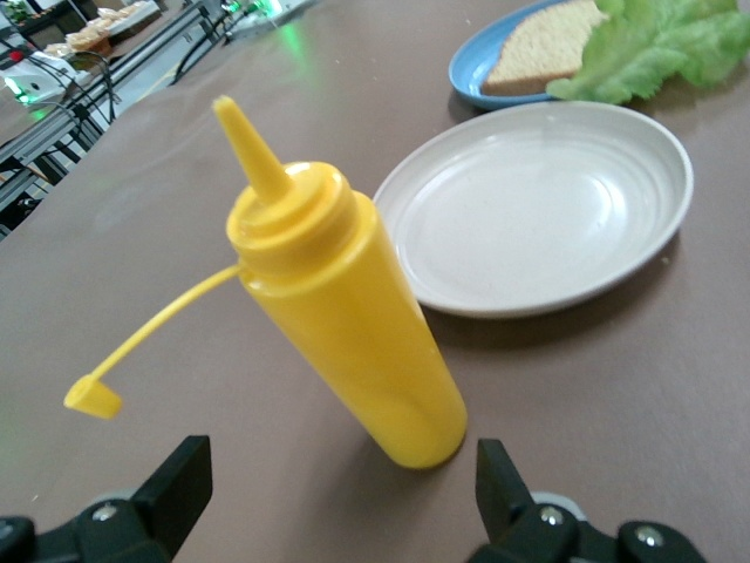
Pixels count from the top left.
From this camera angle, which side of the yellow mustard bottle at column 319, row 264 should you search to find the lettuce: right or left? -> Right.
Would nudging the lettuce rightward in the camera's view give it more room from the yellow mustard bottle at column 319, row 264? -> Yes.
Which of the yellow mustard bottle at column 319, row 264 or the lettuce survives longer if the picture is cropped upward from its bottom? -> The lettuce.
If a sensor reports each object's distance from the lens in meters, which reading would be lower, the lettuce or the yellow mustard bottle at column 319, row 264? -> The yellow mustard bottle.
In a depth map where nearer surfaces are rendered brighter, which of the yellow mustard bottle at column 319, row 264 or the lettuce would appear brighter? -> The yellow mustard bottle.
